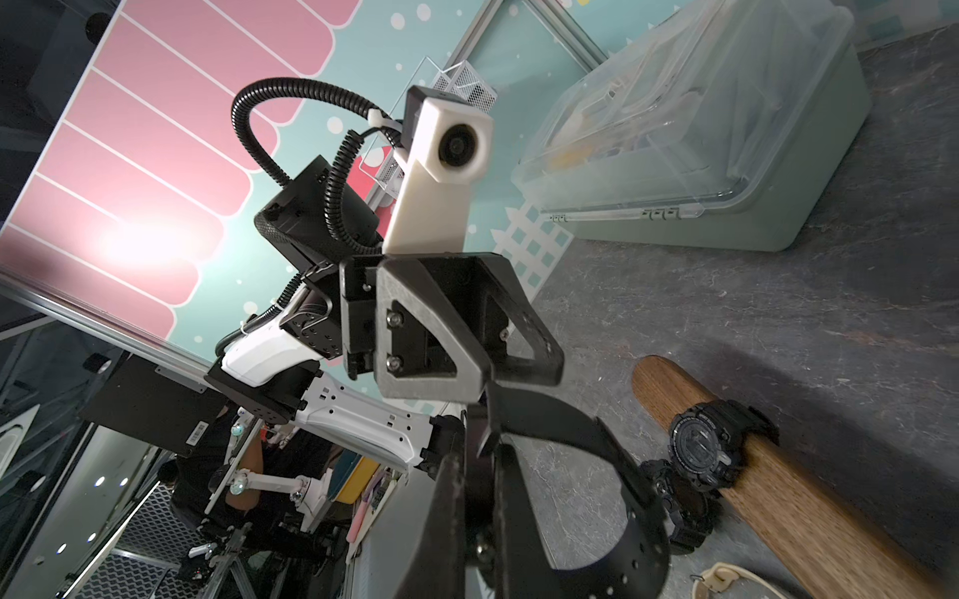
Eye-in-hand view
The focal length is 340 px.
the black watch at pixel (707, 431) offset left or right of the fingertips	0.18 m to the right
fingers to the black watch at pixel (707, 431) forward along the approach axis	0.12 m
